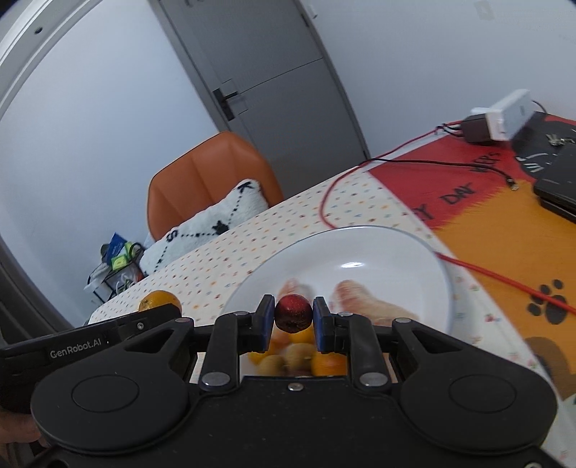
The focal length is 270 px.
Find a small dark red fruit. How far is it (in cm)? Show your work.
Position in the image: (293, 311)
Edge pixels: (293, 293), (293, 333)
Size in the image = 333 - 293 = 40 px
Real size ≈ 2.0 cm
Distance = focal length * real size / size in the image = 270 * 2.0 / 40 = 13.5 cm
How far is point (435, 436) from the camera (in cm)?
3.5
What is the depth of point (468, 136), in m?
0.37
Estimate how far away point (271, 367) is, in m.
0.19
